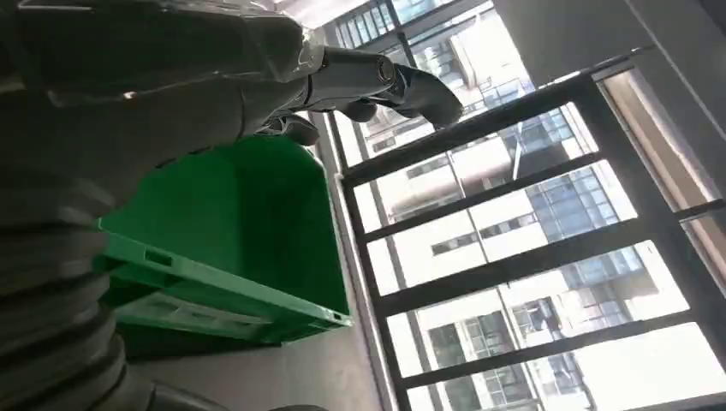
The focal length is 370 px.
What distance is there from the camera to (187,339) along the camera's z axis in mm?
361

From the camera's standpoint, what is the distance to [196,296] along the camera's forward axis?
31.7 centimetres

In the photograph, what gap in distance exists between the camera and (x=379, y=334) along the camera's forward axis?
10.598 feet

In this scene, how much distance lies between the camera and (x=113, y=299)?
27.4 cm

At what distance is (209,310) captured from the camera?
353 mm
